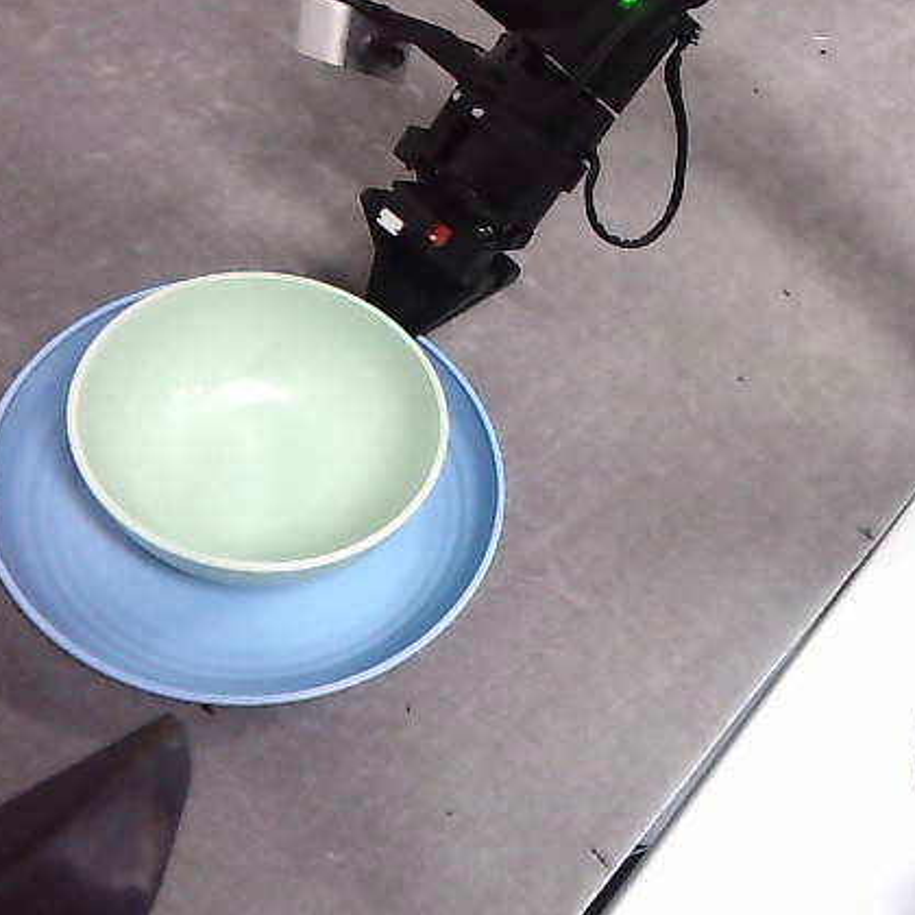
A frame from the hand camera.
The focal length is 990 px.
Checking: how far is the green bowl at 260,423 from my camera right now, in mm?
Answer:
I'd estimate 427 millimeters.
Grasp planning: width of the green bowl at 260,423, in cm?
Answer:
I'd put it at 14.1 centimeters.
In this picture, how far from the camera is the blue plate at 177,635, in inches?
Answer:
Maybe 14.7 inches.
